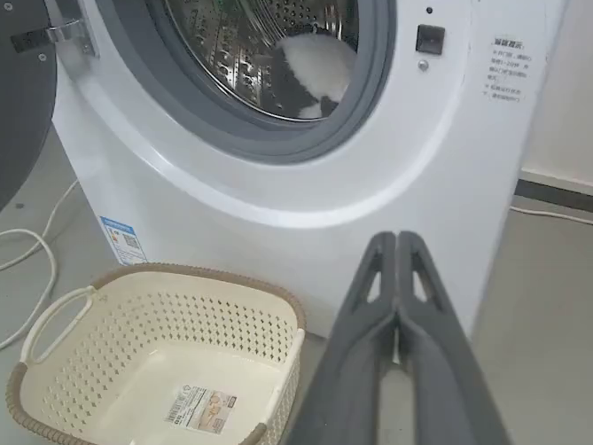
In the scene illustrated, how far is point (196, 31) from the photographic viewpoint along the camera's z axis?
2.041 ft

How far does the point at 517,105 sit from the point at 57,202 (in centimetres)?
101.9

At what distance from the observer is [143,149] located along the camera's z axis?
24.05 inches

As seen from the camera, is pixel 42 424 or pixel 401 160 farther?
pixel 42 424

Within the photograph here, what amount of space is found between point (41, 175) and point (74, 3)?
744 millimetres

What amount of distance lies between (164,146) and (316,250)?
0.240 m

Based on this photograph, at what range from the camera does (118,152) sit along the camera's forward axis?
2.065 feet

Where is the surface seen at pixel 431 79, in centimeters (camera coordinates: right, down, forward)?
(11.6, -12.5, 36.2)

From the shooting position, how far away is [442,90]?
36.1 centimetres

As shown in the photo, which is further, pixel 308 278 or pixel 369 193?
pixel 308 278

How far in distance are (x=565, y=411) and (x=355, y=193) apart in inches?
17.52

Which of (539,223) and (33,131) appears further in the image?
(539,223)

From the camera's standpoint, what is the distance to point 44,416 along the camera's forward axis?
0.548 meters

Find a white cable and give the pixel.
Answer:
(54, 273)

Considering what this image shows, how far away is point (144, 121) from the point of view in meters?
0.592

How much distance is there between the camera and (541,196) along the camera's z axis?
2.924ft

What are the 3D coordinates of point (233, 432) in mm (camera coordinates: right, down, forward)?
(-81, 277, 598)

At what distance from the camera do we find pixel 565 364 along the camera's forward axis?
0.608m
